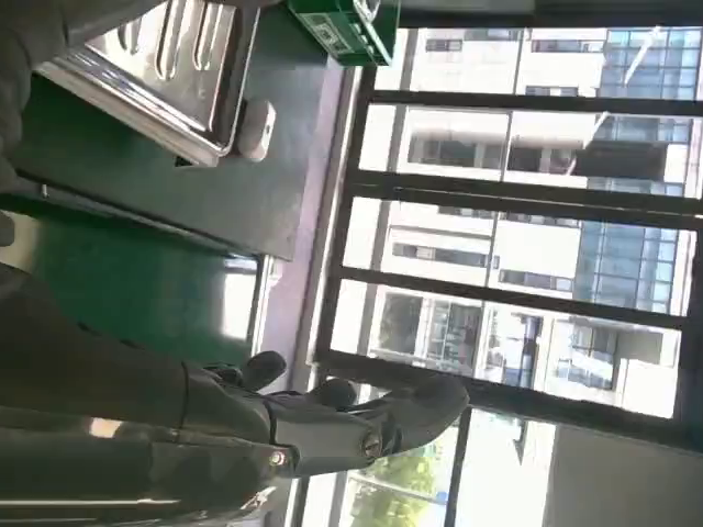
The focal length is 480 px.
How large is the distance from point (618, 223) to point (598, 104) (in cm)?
77.3

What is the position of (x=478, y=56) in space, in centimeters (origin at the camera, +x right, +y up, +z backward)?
(88.1, 144.3, -332.9)

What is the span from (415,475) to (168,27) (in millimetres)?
3155

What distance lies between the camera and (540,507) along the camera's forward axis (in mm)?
2834

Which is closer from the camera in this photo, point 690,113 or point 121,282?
point 121,282

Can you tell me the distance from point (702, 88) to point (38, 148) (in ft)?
11.57

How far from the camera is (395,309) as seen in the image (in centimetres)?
328.7

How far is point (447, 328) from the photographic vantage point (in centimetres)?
317.4

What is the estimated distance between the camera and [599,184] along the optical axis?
298.2 cm

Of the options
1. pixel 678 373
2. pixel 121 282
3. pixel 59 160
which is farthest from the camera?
pixel 678 373

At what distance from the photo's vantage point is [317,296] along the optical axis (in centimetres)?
313.7

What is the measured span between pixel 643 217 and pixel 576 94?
0.89 meters

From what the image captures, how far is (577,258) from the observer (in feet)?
9.80

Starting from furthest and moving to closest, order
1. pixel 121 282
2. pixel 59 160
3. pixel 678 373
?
pixel 678 373
pixel 121 282
pixel 59 160

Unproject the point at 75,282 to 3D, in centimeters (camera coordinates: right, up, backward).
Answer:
(-29.8, -2.1, -50.2)

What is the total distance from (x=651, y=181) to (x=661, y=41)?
2.907ft

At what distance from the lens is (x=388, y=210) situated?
3.38 meters

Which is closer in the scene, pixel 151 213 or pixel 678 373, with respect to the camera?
pixel 151 213

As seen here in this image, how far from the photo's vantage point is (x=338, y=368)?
128.53 inches

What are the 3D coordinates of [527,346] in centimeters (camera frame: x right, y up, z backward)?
(110.7, -52.3, -301.0)

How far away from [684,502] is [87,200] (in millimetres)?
3242

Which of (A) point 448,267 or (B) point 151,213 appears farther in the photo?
(A) point 448,267

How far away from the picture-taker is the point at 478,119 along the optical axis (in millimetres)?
3282
